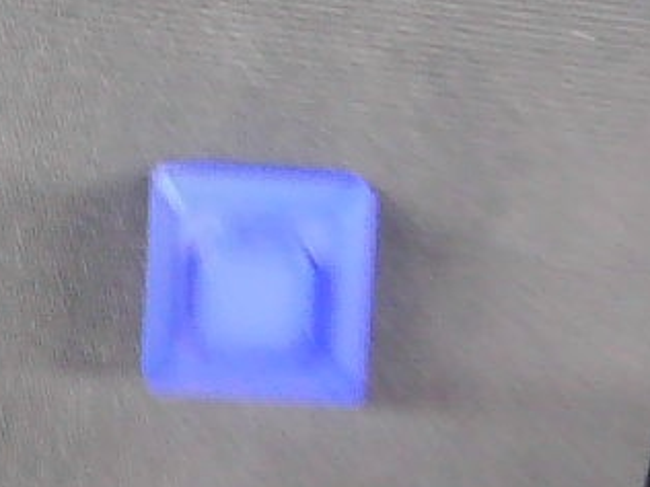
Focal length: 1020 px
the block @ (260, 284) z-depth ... 0.19 m
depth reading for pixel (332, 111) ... 0.27 m
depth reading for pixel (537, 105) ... 0.27 m
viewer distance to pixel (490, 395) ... 0.28 m
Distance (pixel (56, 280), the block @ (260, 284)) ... 0.11 m
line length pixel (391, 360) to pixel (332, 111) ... 0.07 m
